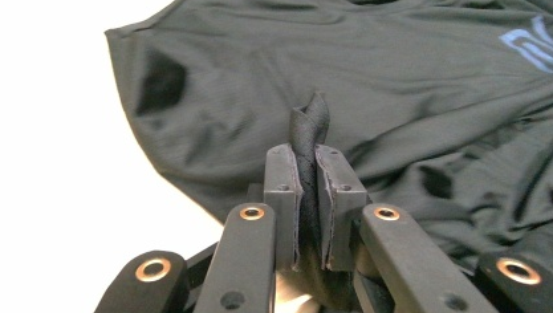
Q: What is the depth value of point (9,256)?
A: 0.119 m
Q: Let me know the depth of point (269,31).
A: 0.223 m
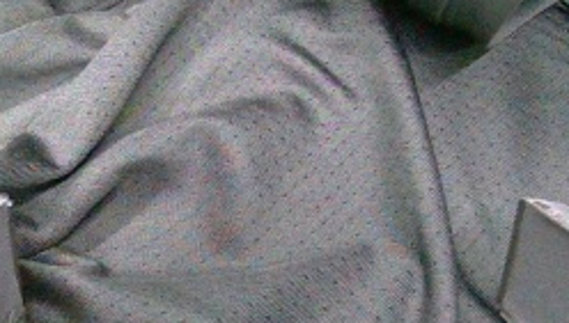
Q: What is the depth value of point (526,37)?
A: 0.116 m
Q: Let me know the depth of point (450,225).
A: 0.096 m
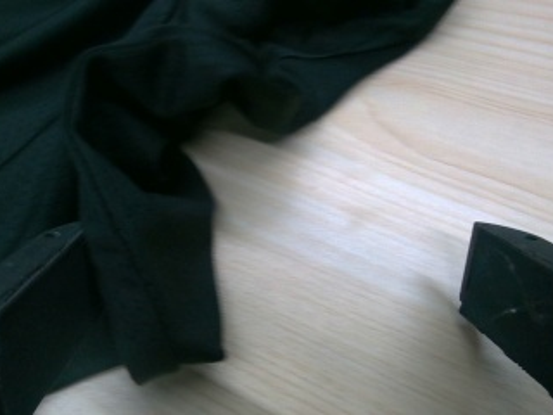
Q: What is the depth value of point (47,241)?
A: 0.072 m
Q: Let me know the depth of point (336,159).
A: 0.128 m
